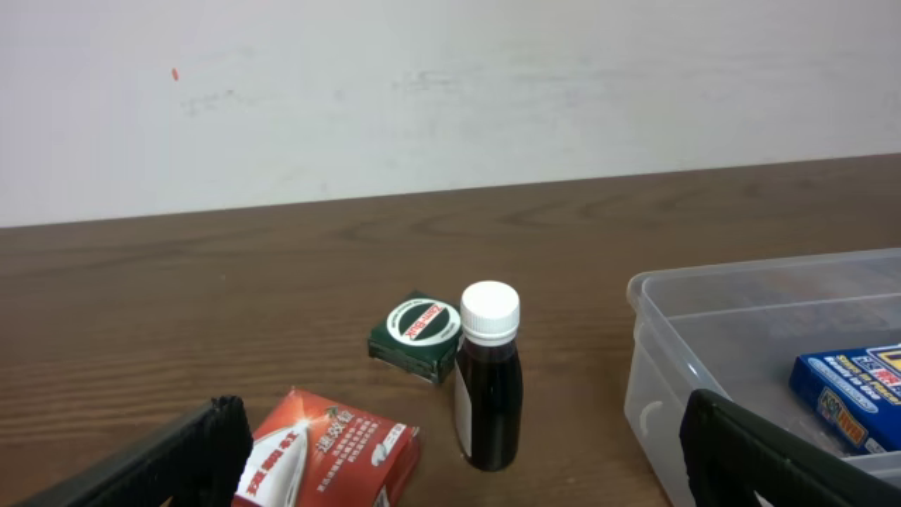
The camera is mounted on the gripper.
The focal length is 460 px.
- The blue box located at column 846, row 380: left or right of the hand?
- Right!
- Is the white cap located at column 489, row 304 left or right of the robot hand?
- The answer is right.
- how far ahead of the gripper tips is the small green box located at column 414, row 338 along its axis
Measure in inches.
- Estimated 8.0 in.
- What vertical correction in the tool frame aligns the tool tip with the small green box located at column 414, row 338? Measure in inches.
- Move 5.1 in down.
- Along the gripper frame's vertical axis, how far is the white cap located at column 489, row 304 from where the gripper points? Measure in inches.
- You'd move 1.9 in down.
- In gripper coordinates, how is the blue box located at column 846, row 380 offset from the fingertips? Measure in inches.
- The gripper should go 9.2 in right, 4.5 in down and 5.5 in forward.
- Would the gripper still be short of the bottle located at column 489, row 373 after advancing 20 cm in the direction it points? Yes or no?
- No.
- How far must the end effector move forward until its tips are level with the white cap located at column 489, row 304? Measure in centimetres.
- Still 12.1 cm.
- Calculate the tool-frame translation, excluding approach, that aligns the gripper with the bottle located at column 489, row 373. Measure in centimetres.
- Aligning the claw with the bottle located at column 489, row 373 in the gripper's own frame takes 1.9 cm right and 8.6 cm down.
